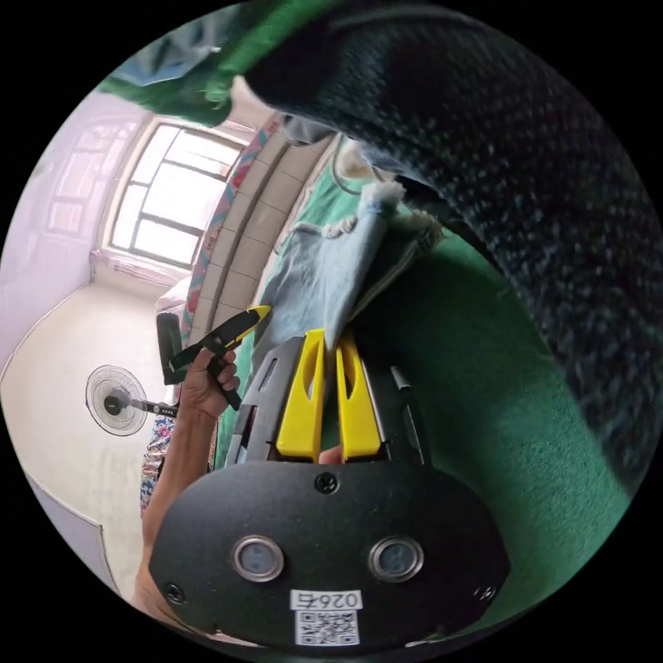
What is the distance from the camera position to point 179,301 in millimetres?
2381

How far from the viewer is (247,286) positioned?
1545mm

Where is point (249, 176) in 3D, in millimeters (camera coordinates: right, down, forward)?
(-661, -1262, 1139)

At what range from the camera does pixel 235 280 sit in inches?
58.29

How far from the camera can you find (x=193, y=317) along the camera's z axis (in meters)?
1.45

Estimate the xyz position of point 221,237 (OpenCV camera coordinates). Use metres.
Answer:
(-0.889, -0.790, 1.279)

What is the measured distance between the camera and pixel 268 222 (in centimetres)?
137.8

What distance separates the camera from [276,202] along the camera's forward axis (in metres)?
1.33

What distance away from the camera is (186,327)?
1.46m

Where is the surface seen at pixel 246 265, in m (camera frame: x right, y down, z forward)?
(-0.722, -0.602, 1.468)

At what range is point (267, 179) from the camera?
1.21 meters

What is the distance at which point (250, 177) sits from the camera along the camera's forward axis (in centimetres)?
114.7
